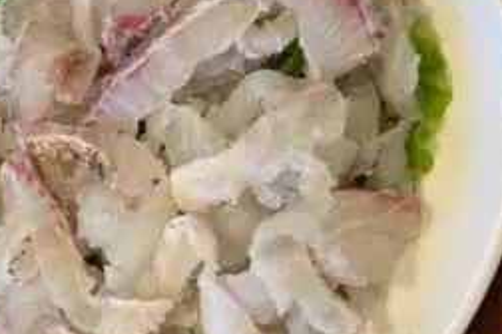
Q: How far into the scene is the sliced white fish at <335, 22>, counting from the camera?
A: Its depth is about 920 mm.
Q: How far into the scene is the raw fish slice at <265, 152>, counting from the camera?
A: Its depth is about 917 mm.
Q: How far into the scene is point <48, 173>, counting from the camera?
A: Its depth is about 960 mm.
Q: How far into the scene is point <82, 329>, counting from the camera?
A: Its depth is about 952 mm.
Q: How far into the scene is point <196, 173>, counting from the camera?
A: Its depth is about 929 mm.
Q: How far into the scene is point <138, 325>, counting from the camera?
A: Its depth is about 933 mm.
